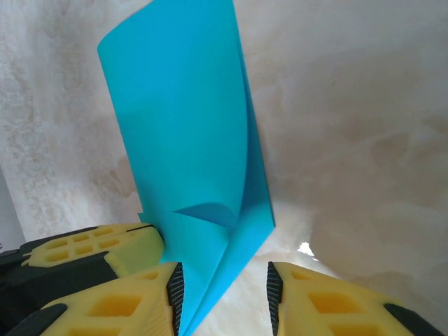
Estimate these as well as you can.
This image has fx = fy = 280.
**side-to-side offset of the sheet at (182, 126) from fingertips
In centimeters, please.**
2.0 centimeters to the left

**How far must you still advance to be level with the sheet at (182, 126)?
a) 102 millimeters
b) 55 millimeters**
b

